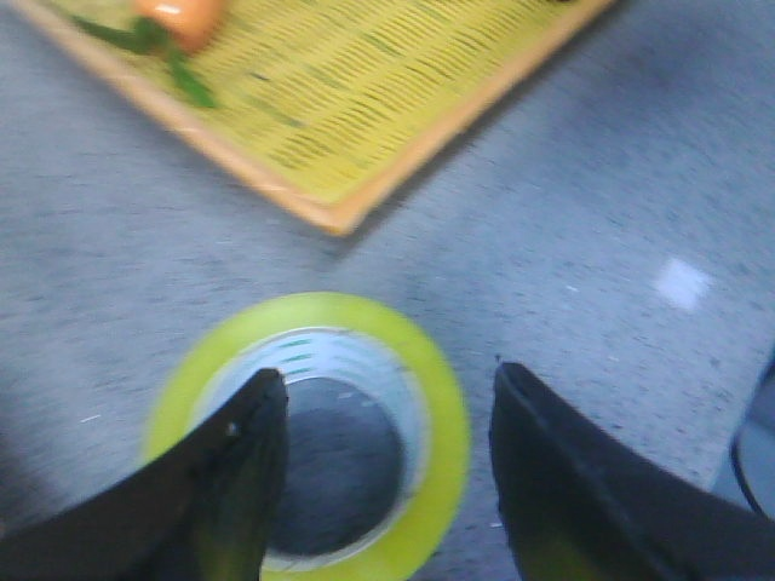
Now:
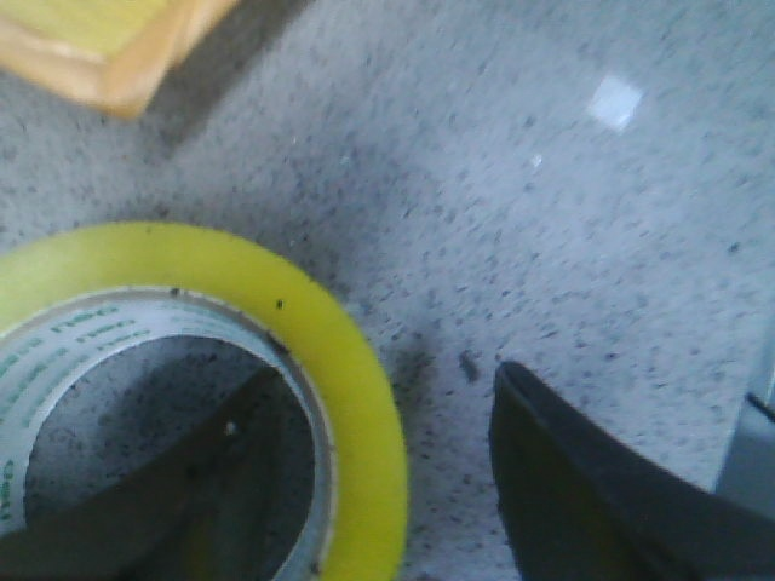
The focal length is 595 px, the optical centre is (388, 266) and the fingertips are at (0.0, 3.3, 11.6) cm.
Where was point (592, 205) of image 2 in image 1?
[610, 323]
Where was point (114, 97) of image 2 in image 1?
[338, 224]
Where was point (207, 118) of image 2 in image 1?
[357, 246]
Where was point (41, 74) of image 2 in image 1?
[298, 209]
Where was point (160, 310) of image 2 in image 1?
[332, 346]
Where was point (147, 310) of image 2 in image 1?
[322, 345]
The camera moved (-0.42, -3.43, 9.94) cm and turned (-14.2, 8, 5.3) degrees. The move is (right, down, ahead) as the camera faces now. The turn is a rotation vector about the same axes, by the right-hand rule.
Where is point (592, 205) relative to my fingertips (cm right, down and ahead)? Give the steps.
Match in image 1: (610, 323)
Lens distortion: small
With the camera's turn undone = (610, 323) rotated by (14.2, -8, -5.3) degrees = (518, 159)
Shift in x = 518 − 592 = -74 px
Pixels from centre = 518 − 388 = 130 px
Depth = (focal length × move right − pixels from centre × move ahead) / shift = (595 × (-0.42) − 130 × 9.94) / (-74) = (-249.9 − 1292.2) / (-74) = -1542.1 / (-74) = 20.8 cm
Right of the camera = (x − centre x) × depth / focal length = (592 − 388) × 20.8 / 595 = 7.1 cm
Down from the camera = (y − centre y) × depth / focal length = (205 − 266) × 20.8 / 595 = -2.1 cm
From the fingertips = (right, down, depth) − fingertips = (7.1, -2.1, 20.8) − (0.0, 3.3, 11.6) = (7.1, -5.4, 9.2) cm
Between the fingers? no
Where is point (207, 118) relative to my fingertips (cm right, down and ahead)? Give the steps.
Match in image 1: (357, 246)
Lens distortion: small
With the camera's turn undone = (357, 246) rotated by (14.2, -8, -5.3) degrees = (260, 99)
Shift in x = 260 − 207 = 53 px
Pixels from centre = 260 − 388 = -128 px
Depth = (focal length × move right − pixels from centre × move ahead) / shift = (595 × (-0.42) − (-128) × 9.94) / 53 = (-249.9 − (-1272.32)) / 53 = 1022.42 / 53 = 19.3 cm
Right of the camera = (x − centre x) × depth / focal length = (207 − 388) × 19.3 / 595 = -5.9 cm
Down from the camera = (y − centre y) × depth / focal length = (118 − 266) × 19.3 / 595 = -4.8 cm
From the fingertips = (right, down, depth) − fingertips = (-5.9, -4.8, 19.3) − (0.0, 3.3, 11.6) = (-5.9, -8.1, 7.7) cm
Between the fingers? no
